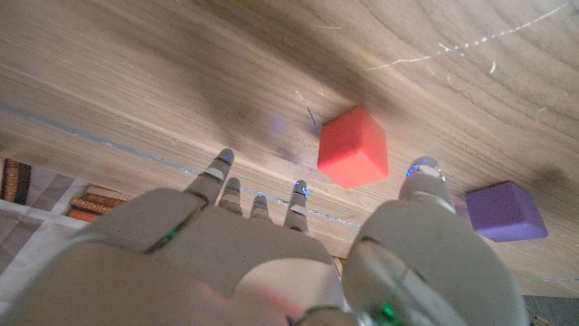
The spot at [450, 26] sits 0.106 m from the camera.
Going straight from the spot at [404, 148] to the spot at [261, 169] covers 0.166 m.
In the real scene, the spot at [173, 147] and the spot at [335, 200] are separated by 0.230 m, point to point.
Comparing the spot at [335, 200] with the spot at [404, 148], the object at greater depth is the spot at [335, 200].
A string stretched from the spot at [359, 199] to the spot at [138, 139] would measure 0.300 m.
